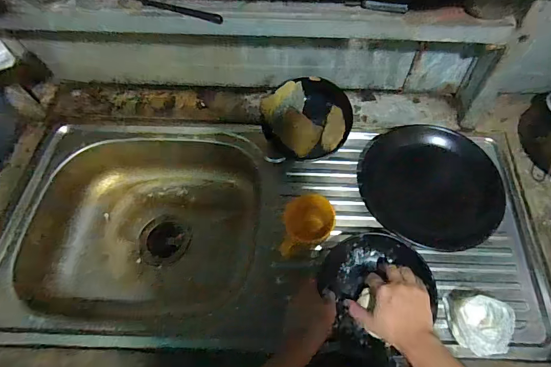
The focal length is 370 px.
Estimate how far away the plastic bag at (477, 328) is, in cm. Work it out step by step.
Endpoints: (448, 323), (515, 323)
Physical size ≈ 10.4 cm
Apparent size = 515 - 448 = 67 px
Distance = focal length · physical size / apparent size = 370 · 10.4 / 67 = 57.4 cm
